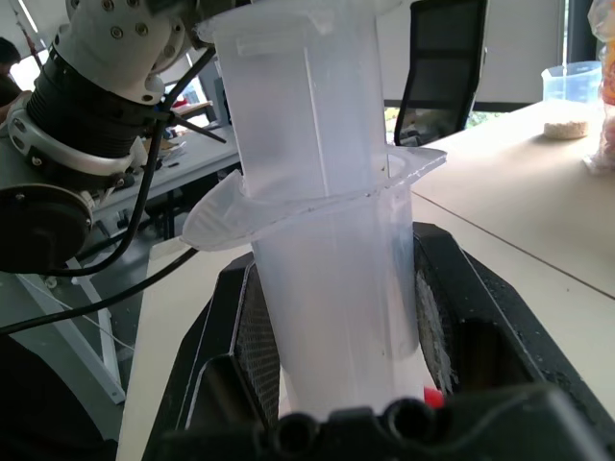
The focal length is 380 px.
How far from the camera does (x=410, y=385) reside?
87 mm

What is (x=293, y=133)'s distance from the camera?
0.071 metres

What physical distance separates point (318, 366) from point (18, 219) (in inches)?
7.85

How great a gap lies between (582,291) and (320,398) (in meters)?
0.318

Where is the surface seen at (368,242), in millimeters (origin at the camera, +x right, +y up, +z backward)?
(12, -2, -73)

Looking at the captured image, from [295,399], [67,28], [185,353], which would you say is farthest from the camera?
[67,28]

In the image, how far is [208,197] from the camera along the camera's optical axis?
89mm

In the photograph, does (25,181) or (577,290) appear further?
(577,290)

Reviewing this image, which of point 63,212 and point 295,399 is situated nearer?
point 295,399

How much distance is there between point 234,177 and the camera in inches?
3.55

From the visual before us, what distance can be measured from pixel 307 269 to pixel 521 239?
15.22 inches

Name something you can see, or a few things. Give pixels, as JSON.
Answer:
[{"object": "big frosted-clear plastic syringe", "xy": [331, 250]}]

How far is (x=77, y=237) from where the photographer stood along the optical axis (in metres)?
0.227

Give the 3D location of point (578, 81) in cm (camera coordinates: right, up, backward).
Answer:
(39.8, 21.7, -54.1)

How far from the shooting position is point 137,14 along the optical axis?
0.166 metres

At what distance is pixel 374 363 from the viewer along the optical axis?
0.083 metres

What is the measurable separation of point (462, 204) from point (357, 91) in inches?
17.89

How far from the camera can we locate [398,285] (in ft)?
0.260
